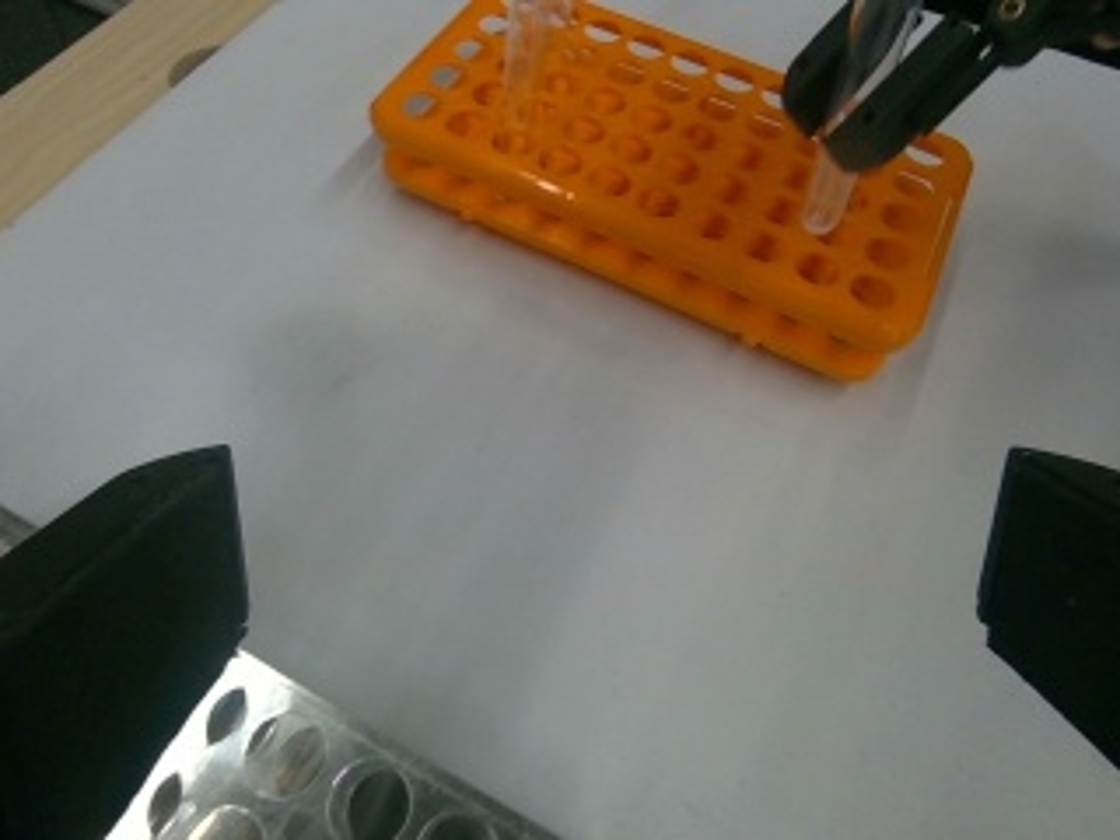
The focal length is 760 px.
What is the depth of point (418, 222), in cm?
35.6
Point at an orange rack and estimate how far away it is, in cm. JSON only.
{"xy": [649, 183], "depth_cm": 31.0}
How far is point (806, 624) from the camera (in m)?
0.274
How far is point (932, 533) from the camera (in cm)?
29.4
